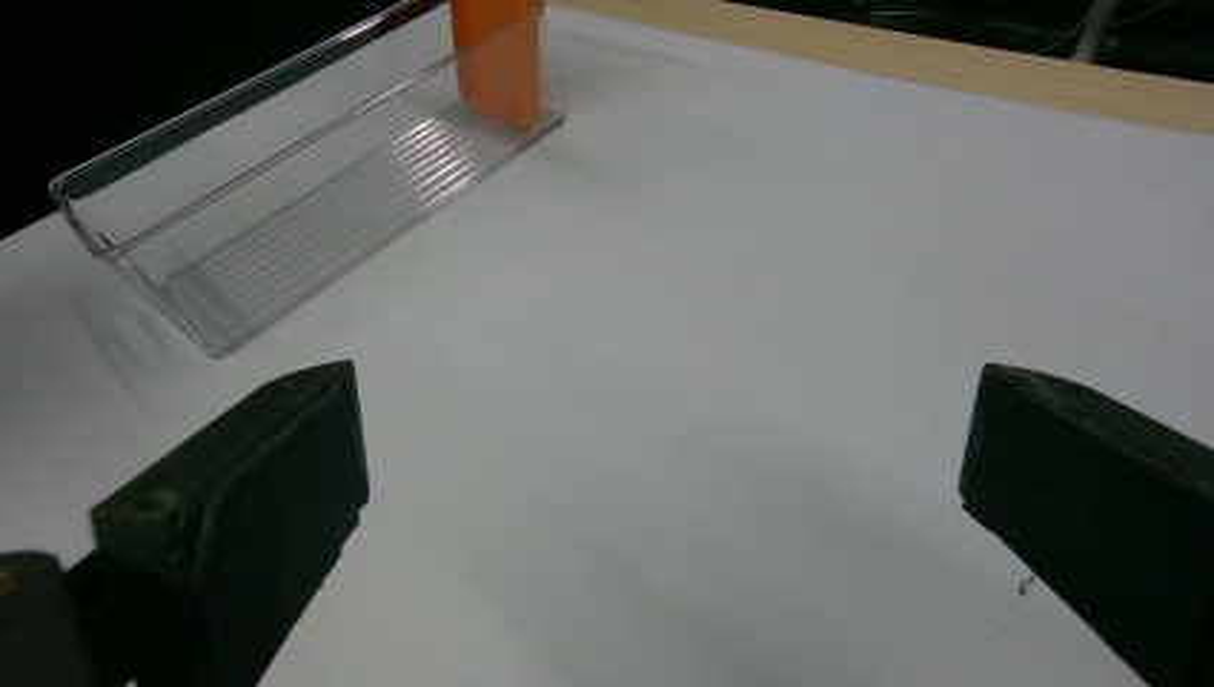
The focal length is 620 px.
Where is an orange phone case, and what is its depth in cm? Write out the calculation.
Location: (493, 58)
Edge pixels: (456, 64), (539, 64)
Size in the image = 539 − 456 = 83 px
Actual size ≈ 4.9 cm
Depth = focal length × actual size / size in the image = 620 × 4.9 / 83 = 36.6 cm
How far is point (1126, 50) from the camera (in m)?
1.40
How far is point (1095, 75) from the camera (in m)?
0.38
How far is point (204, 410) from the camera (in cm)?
28.8
